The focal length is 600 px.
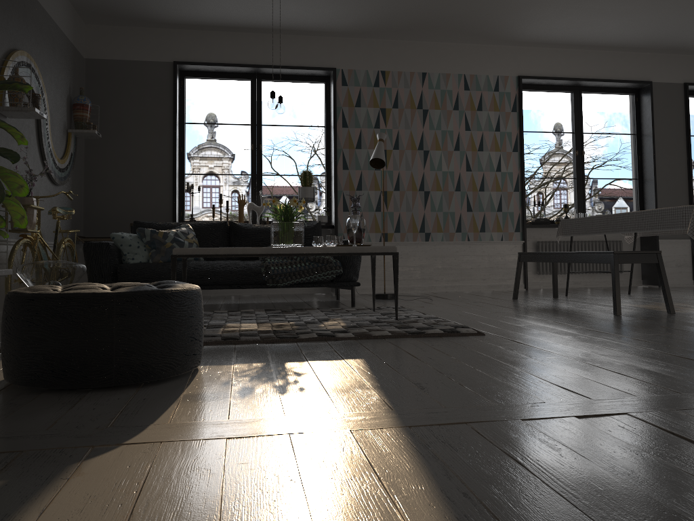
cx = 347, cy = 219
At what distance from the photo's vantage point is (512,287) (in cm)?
720

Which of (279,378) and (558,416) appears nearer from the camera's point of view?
(558,416)

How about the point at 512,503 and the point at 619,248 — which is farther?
the point at 619,248

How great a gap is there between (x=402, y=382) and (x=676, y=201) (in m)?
6.90

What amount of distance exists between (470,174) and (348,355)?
4889mm

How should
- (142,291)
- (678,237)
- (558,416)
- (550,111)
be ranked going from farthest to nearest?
(550,111), (678,237), (142,291), (558,416)

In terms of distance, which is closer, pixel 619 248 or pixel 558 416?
pixel 558 416

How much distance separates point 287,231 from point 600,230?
303 cm

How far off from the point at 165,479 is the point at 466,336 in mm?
2294

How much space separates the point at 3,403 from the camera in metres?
1.90

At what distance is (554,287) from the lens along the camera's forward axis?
5.90 m

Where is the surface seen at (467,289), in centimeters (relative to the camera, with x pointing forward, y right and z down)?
(710, 143, 83)

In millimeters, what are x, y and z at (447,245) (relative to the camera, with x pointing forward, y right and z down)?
(7109, 1193, 313)

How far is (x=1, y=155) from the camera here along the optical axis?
3418mm

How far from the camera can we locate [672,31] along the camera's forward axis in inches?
275

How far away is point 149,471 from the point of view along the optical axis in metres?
1.29

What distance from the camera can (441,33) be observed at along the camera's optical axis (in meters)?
6.95

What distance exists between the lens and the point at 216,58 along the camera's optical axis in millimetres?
6780

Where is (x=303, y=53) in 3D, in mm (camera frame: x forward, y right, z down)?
(6953, -507, -1918)

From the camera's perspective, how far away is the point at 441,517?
1037 mm

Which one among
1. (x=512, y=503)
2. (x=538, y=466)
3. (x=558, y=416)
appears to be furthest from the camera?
(x=558, y=416)

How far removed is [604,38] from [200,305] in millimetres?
6520

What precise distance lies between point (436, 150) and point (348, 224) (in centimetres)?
301
